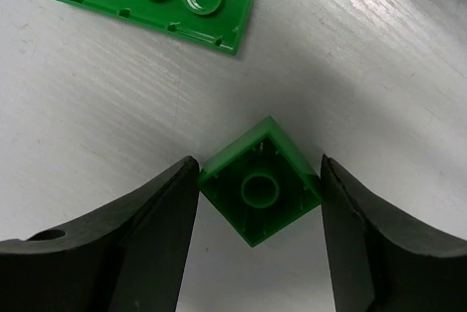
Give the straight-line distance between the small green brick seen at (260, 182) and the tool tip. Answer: approx. 1.2 cm
